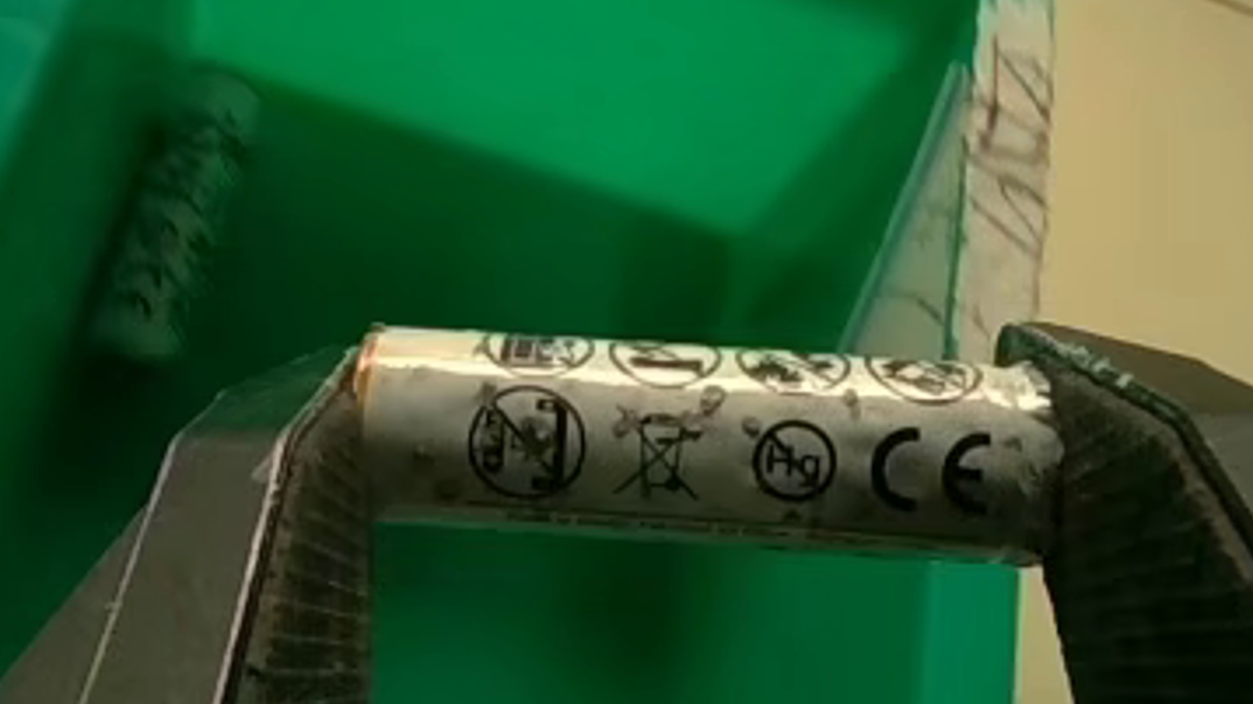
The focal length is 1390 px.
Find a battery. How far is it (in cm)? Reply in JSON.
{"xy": [628, 436], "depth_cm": 9.2}
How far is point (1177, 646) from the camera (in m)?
0.072
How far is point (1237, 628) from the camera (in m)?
0.067
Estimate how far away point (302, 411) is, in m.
0.082
